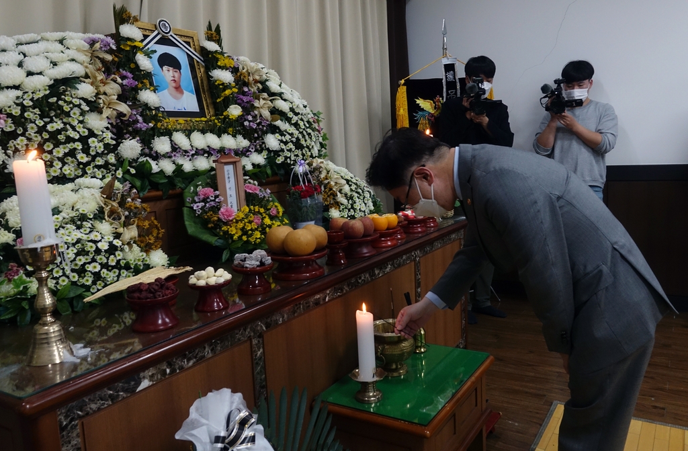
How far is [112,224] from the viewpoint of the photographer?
142 centimetres

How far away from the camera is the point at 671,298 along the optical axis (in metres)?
3.62

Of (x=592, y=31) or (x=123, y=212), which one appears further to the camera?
(x=592, y=31)

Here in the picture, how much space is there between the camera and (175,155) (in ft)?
5.73

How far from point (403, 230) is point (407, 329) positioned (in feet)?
2.04

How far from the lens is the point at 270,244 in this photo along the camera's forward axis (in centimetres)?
153

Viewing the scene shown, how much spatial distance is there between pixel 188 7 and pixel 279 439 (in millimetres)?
1929

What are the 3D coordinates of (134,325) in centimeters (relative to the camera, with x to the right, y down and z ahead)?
(-42, 20, 112)

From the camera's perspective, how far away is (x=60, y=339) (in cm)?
98

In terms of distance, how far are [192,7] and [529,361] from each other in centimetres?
233

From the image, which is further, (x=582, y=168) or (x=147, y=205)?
(x=582, y=168)

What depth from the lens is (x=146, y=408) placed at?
103 centimetres

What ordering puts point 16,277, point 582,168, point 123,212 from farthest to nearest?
point 582,168 > point 123,212 > point 16,277

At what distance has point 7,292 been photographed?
1.19 meters

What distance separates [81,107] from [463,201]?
1044 millimetres

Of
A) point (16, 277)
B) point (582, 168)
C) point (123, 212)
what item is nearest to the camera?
point (16, 277)

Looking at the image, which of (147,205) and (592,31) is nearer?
(147,205)

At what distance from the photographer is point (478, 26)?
13.3ft

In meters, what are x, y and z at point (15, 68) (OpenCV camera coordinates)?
(-0.83, -0.40, 1.42)

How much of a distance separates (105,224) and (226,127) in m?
0.69

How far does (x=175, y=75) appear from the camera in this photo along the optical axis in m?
1.88

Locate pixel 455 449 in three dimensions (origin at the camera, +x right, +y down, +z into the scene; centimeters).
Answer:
(31, 62, 156)

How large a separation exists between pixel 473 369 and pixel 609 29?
295 centimetres
